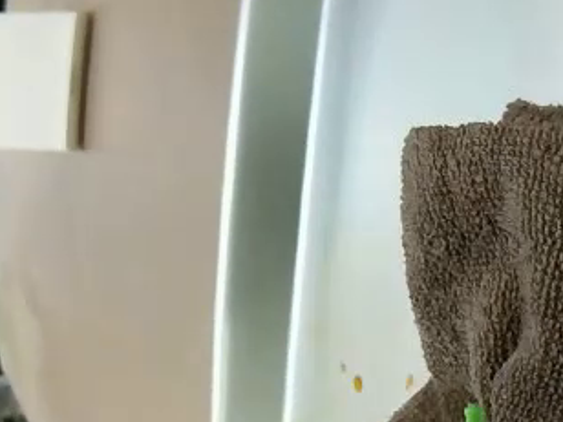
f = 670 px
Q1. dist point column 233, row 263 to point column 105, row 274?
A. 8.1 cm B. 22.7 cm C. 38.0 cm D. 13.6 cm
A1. B.

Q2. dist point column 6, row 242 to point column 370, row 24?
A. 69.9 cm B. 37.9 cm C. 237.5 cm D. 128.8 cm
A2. A.

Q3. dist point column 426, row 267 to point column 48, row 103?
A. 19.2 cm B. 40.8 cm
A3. B.

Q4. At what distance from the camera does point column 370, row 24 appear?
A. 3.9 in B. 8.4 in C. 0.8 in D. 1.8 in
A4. B.

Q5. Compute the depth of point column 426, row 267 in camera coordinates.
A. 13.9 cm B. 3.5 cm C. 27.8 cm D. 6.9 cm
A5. A.

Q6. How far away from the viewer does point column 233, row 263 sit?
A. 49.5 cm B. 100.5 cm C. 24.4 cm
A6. C.

